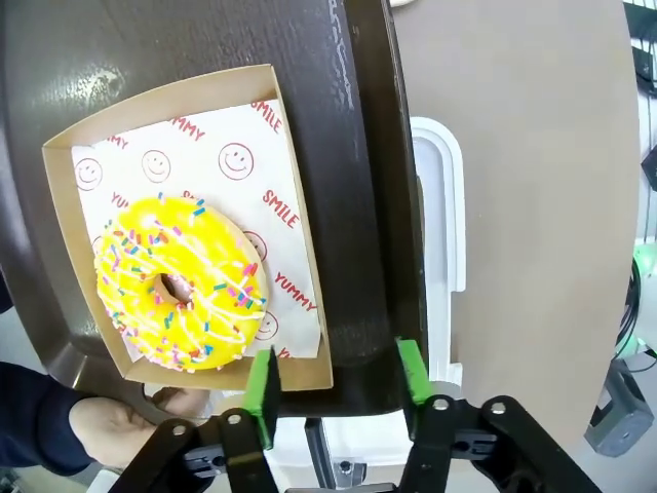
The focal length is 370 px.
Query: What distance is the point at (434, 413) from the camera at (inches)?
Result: 3.7
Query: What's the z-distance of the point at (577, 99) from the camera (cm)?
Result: 31.2
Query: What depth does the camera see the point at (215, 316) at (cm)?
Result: 16.1
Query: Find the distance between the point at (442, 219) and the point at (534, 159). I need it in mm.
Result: 123
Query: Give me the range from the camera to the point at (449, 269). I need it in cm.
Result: 36.9
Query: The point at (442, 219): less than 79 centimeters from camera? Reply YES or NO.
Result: YES
